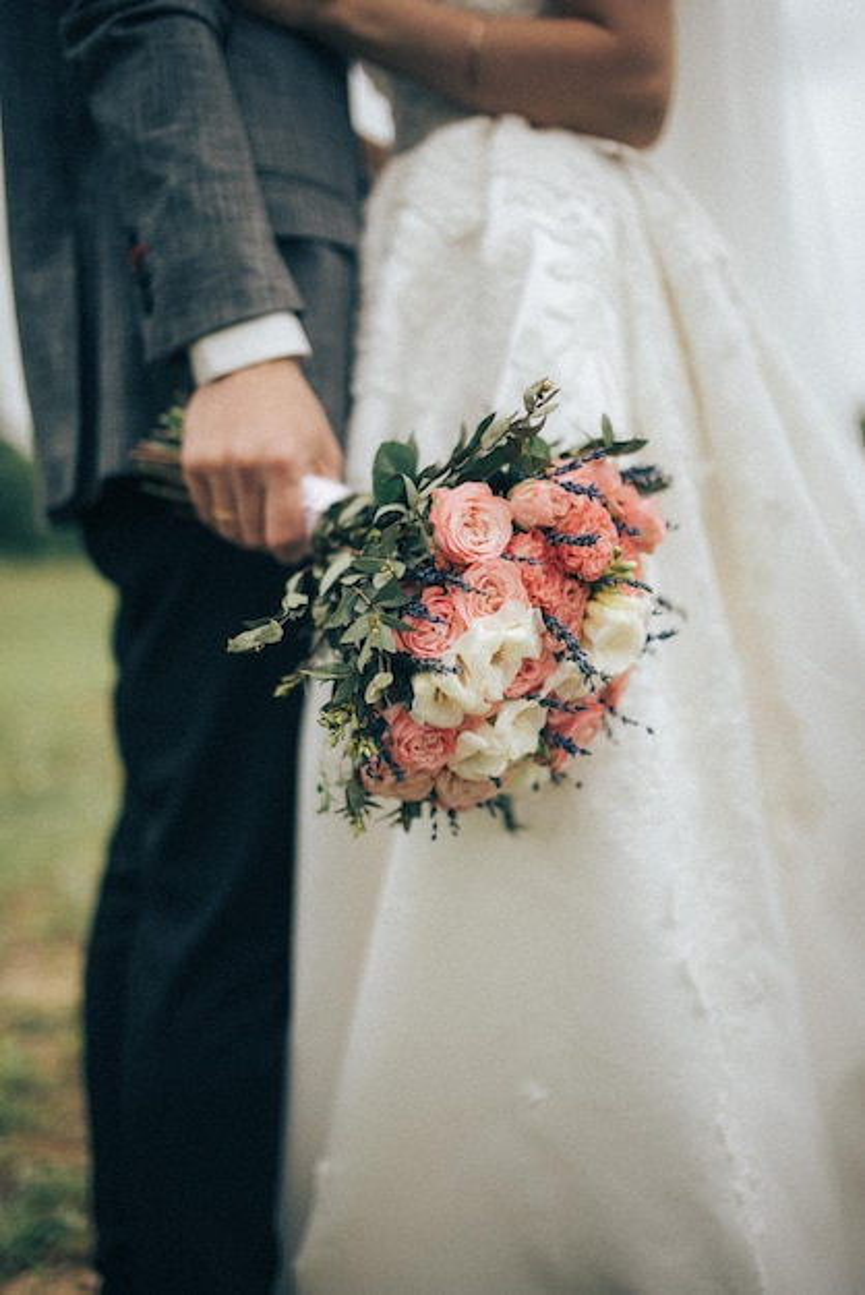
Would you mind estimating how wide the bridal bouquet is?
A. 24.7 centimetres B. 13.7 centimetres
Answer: A
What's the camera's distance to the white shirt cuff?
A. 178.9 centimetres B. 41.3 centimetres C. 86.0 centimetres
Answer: C
